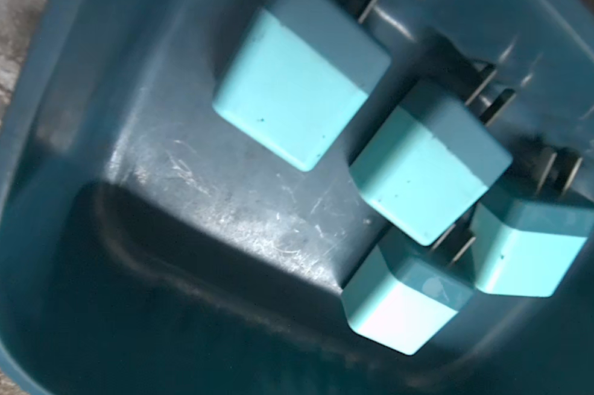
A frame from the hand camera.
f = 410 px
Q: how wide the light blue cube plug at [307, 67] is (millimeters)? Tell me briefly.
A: Something like 40 mm.
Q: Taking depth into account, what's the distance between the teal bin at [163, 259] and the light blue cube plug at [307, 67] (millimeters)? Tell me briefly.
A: Best guess: 101 mm.
